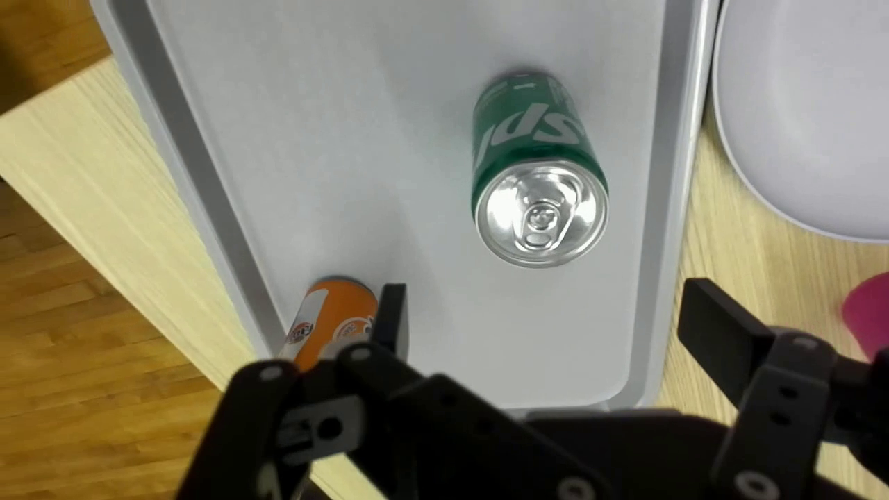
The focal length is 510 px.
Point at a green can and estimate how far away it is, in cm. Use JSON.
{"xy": [538, 178], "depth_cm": 19.5}
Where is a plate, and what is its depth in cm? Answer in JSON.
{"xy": [801, 68], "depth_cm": 26.6}
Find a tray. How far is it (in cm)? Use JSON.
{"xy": [303, 96], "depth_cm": 28.8}
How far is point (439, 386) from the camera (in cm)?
9.5
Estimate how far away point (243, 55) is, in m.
0.277
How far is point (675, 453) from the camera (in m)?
0.084
